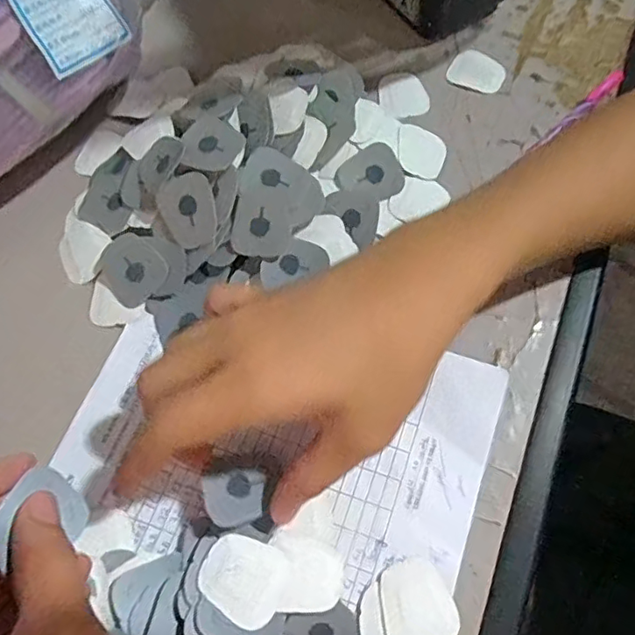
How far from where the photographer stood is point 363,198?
13.36 inches

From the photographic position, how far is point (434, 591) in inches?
10.33

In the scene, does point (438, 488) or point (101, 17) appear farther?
point (101, 17)

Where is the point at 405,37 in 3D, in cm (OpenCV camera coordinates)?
(6.5, -20.4, 40.5)

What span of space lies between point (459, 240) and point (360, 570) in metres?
0.16

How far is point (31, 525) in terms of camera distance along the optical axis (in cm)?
21.6

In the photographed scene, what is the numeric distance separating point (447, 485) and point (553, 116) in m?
0.26

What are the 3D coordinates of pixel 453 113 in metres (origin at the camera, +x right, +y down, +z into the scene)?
(0.093, -0.140, 0.381)

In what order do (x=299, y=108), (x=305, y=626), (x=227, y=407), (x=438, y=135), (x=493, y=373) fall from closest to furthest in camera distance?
(x=227, y=407) < (x=305, y=626) < (x=493, y=373) < (x=299, y=108) < (x=438, y=135)

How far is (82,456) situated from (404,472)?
16.3 centimetres

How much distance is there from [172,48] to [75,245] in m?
0.17

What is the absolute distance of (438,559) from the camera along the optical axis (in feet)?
0.88

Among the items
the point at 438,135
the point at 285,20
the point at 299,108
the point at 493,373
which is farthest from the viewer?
the point at 285,20

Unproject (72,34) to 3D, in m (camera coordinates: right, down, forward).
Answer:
(-0.130, -0.151, 0.309)

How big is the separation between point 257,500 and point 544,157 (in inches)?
8.76

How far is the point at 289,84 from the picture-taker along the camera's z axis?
0.34 metres

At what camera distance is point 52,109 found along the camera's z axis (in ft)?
1.07

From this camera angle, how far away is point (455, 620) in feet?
0.84

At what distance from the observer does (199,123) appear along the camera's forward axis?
1.098ft

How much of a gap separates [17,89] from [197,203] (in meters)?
0.11

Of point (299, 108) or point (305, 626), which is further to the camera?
point (299, 108)

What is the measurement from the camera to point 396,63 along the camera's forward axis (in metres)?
0.40

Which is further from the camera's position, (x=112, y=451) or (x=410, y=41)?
(x=410, y=41)
